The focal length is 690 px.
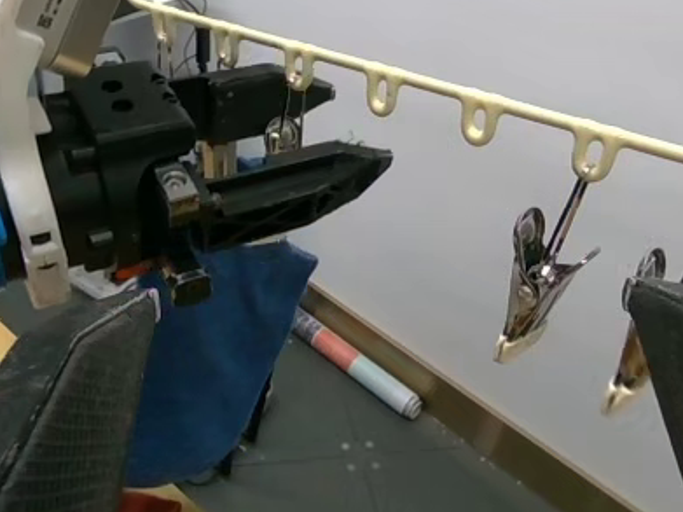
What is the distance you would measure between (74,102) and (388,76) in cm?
9.3

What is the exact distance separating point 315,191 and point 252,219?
0.02m

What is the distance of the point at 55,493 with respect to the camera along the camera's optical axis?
6.9 cm

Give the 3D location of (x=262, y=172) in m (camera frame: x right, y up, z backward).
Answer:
(-0.025, 0.026, -0.212)

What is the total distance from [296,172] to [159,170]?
0.148 ft

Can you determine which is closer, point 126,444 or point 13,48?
point 126,444

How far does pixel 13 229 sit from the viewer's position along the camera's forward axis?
0.18 meters

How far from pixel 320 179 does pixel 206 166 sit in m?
0.05

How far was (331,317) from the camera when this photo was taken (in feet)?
4.44

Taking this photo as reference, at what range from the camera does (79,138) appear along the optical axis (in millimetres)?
189

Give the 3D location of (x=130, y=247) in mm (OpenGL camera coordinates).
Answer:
(-63, 3, -202)

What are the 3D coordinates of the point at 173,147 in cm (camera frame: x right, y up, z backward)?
(-4.9, 3.1, -19.5)

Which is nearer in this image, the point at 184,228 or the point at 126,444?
the point at 126,444

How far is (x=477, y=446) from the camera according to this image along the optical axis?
1224 millimetres

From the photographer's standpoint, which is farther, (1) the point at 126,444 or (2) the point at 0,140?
(2) the point at 0,140

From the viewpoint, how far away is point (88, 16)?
16.5 cm

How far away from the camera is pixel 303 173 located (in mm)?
220

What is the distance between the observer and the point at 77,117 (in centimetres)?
19.1

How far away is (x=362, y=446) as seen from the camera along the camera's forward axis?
1184mm
